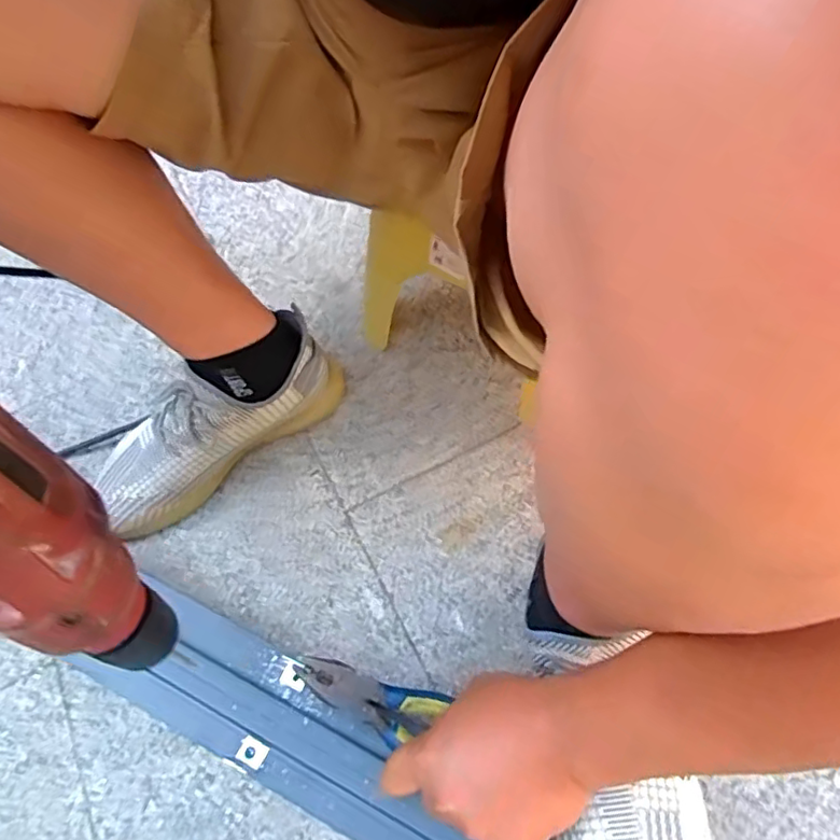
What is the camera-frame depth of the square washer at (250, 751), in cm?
47.6
